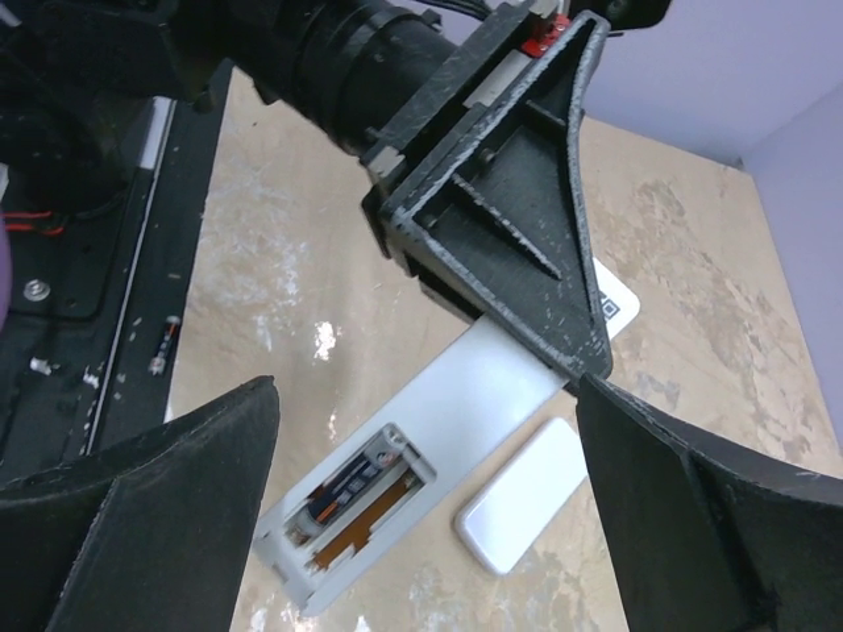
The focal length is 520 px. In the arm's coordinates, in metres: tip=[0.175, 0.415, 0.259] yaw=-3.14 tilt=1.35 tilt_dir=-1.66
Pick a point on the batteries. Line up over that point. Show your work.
Batteries: pixel (352, 489)
Spot straight below the gripper: (400, 407)
Error right in the picture: about -0.010 m
Error up in the picture: about -0.024 m
Picture right, in the arm's axes = (cos(yaw), sin(yaw)) = (cos(-3.14), sin(-3.14)) = (-1.000, -0.002)
Picture up, in the arm's axes = (-sin(yaw), cos(yaw)) = (0.002, -1.000)
Move = error right * picture right + error up * picture up = -0.010 * (-1.000, -0.002) + (-0.024) * (0.002, -1.000) = (0.010, 0.024) m
Target = tip + move = (0.175, 0.415) + (0.010, 0.024) = (0.185, 0.439) m
Distance to move = sqrt(0.010^2 + 0.024^2) = 0.026 m
Lined up before moving (within 0.02 m)? 0.026 >= 0.02, so no
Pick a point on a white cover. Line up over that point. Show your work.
White cover: pixel (520, 498)
Spot straight below the gripper: (400, 407)
Error right in the picture: about 0.171 m
Error up in the picture: about 0.005 m, ignoring height (the point only appears below the landing spot because of the viewpoint)
Picture right, in the arm's axes = (cos(yaw), sin(yaw)) = (cos(-3.14), sin(-3.14)) = (-1.000, -0.002)
Picture up, in the arm's axes = (-sin(yaw), cos(yaw)) = (0.002, -1.000)
Move = error right * picture right + error up * picture up = 0.171 * (-1.000, -0.002) + 0.005 * (0.002, -1.000) = (-0.171, -0.005) m
Target = tip + move = (0.175, 0.415) + (-0.171, -0.005) = (0.004, 0.410) m
Distance to move = sqrt((-0.171)^2 + (-0.005)^2) = 0.171 m
Lined up before moving (within 0.02 m)? 0.171 >= 0.02, so no
